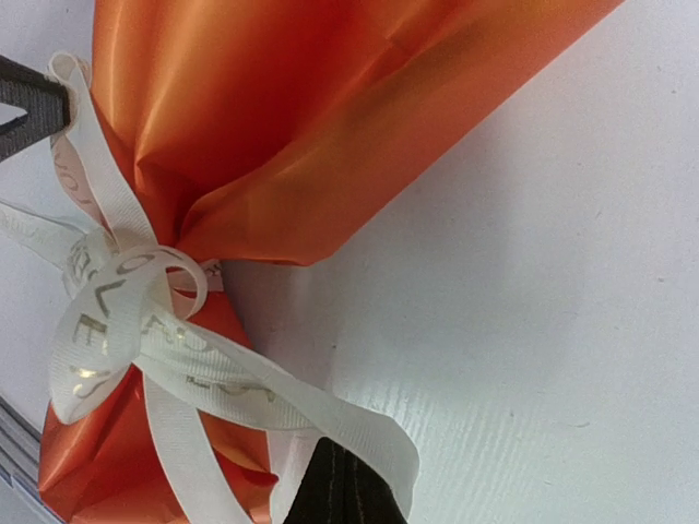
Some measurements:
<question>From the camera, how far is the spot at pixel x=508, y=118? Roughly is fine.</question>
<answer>139 millimeters</answer>
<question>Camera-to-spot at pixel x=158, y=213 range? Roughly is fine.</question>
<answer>103 millimeters</answer>
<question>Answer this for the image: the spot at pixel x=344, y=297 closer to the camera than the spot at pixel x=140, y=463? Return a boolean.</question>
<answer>false</answer>
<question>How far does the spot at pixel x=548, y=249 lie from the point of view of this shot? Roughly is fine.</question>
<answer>138 millimeters</answer>
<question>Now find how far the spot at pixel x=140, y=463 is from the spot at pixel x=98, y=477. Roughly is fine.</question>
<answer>25 millimeters</answer>
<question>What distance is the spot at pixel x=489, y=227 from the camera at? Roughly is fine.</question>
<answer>144 millimeters</answer>
